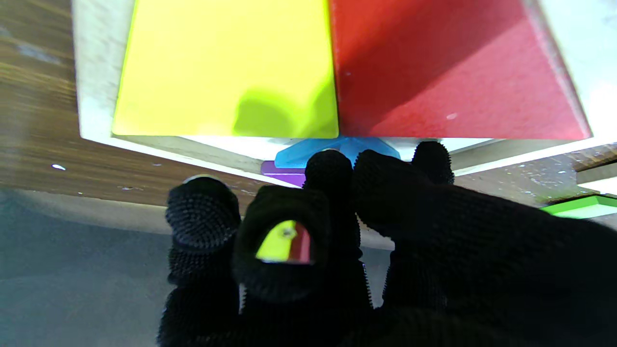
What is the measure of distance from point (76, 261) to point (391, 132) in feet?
1.230

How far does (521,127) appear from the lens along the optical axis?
0.303 ft

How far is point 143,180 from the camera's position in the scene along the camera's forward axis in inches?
8.66

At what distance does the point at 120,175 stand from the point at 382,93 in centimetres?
21.8

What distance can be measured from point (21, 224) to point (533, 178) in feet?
1.568

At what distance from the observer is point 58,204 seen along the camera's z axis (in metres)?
0.294

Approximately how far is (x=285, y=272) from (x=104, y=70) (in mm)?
77

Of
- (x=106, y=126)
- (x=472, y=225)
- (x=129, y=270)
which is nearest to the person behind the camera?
(x=472, y=225)

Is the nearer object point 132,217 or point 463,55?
point 463,55

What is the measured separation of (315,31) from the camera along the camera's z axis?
6.0 centimetres

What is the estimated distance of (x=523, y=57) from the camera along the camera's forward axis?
0.063 meters

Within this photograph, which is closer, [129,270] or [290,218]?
[290,218]

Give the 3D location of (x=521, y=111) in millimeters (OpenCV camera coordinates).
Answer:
(65, -19, 83)

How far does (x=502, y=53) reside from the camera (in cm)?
6.2

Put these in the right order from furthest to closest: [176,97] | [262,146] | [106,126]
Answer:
[262,146] > [106,126] > [176,97]

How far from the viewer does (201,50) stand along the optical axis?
67mm

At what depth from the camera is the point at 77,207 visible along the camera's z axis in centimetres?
30.1

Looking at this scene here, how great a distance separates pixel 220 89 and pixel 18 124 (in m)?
0.132

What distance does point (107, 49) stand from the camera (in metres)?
0.068

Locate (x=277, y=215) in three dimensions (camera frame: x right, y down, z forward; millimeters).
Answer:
(-10, 12, 73)

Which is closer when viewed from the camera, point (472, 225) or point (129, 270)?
point (472, 225)

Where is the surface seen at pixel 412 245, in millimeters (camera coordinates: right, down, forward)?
(27, 20, 72)
